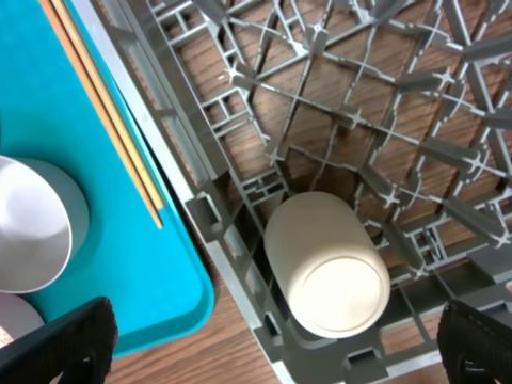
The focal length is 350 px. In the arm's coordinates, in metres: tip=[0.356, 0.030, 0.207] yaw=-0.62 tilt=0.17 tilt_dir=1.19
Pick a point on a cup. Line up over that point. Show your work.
Cup: at (12, 203)
Spot straight below the gripper: (286, 167)
Offset right in the image ≈ -0.255 m
Offset up in the image ≈ -0.037 m
Image right, in the arm's axes = (cos(yaw), sin(yaw)) = (cos(-0.62), sin(-0.62)) = (0.814, -0.581)
Image up, in the arm's axes = (-sin(yaw), cos(yaw)) = (0.581, 0.814)
Move = offset right * image right + offset up * image up = -0.255 * (0.814, -0.581) + (-0.037) * (0.581, 0.814) = (-0.229, 0.118) m
New position = tip + move = (0.356, 0.030) + (-0.229, 0.118) = (0.127, 0.148) m
Length of the move = sqrt((-0.229)^2 + 0.118^2) = 0.258 m
Lined up to begin with (within 0.02 m)? 0.258 >= 0.02, so no
